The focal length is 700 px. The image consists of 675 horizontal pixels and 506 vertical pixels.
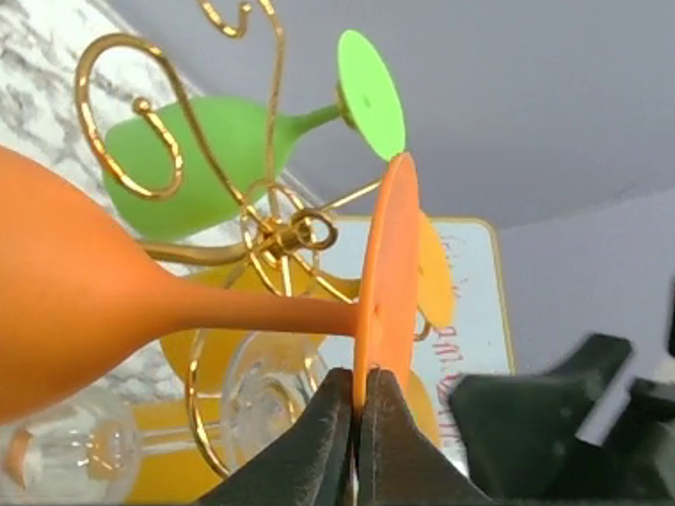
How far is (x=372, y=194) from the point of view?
1.056m

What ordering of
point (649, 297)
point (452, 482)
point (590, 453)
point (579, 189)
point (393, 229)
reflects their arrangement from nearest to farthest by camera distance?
point (452, 482) < point (393, 229) < point (590, 453) < point (649, 297) < point (579, 189)

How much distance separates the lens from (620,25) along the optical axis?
732mm

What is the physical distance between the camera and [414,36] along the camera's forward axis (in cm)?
76.7

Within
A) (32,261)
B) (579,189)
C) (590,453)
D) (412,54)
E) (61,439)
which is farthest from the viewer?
(579,189)

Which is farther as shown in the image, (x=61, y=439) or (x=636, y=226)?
(x=636, y=226)

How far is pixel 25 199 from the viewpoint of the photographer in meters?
0.132

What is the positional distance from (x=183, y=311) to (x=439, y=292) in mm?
283

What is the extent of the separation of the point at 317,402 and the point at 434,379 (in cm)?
73.1

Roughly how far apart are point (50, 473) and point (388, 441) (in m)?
0.233

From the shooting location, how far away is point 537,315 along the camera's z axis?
102.1 centimetres

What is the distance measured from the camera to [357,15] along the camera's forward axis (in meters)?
0.746

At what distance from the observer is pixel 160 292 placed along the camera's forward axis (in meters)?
0.142

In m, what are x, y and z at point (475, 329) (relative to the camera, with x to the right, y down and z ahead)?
(0.174, 0.096, 0.862)

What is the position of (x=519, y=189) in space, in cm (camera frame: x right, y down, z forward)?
(26.9, -9.4, 101.4)

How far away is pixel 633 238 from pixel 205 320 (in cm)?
96.0

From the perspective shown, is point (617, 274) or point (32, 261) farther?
point (617, 274)

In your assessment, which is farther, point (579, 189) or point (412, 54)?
point (579, 189)

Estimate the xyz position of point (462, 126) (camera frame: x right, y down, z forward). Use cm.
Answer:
(16.2, -16.2, 89.7)

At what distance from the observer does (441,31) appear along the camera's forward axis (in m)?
0.757

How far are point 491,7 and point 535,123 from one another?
0.665 ft

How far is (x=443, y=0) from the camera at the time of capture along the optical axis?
721 mm

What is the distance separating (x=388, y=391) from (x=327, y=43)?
707 millimetres
